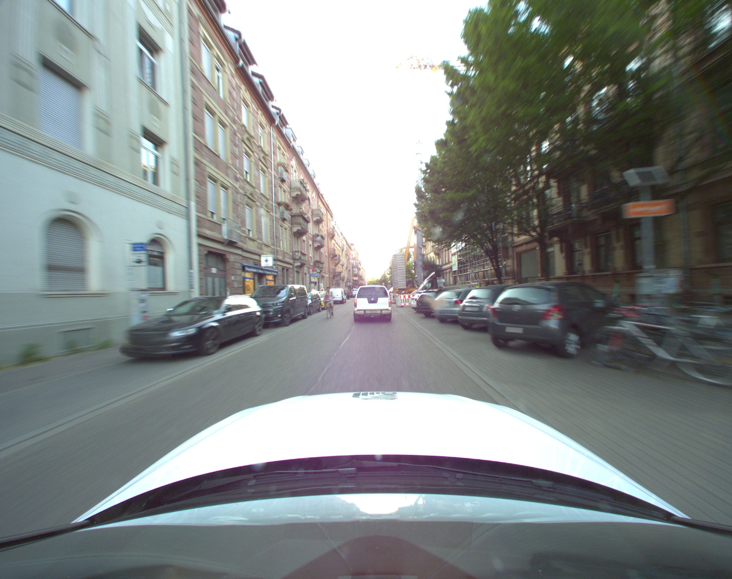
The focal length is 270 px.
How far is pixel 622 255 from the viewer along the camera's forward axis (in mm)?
13118

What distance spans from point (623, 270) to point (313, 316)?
15930mm

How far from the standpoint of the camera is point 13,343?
234 inches

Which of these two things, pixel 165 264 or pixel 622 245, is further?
pixel 622 245

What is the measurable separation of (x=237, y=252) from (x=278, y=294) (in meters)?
3.65

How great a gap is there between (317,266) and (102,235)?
28.5 metres

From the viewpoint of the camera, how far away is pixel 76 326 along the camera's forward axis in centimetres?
719

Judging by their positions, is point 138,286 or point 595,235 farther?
point 595,235

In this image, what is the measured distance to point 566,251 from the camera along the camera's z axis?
1691 centimetres

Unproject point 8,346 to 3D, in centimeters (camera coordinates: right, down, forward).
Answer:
(-774, 124, 584)

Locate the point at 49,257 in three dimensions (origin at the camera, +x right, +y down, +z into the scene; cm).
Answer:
(-817, -77, 695)

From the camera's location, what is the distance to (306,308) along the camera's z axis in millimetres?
15292

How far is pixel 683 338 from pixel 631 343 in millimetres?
679

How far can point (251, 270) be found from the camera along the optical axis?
1744 cm

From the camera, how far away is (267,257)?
19093 mm

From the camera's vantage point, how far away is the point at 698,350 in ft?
13.1

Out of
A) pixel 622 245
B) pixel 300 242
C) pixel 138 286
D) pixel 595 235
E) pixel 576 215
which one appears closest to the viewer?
pixel 138 286

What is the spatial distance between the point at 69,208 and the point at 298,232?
22111 millimetres

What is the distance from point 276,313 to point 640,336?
10.9 m

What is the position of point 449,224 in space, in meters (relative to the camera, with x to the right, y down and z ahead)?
(4.05, -3.20, 14.16)

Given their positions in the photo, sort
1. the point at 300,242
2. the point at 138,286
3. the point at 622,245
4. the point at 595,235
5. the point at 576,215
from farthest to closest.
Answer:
the point at 300,242
the point at 576,215
the point at 595,235
the point at 622,245
the point at 138,286

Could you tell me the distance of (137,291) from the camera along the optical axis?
848cm

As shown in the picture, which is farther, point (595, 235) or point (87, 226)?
point (595, 235)
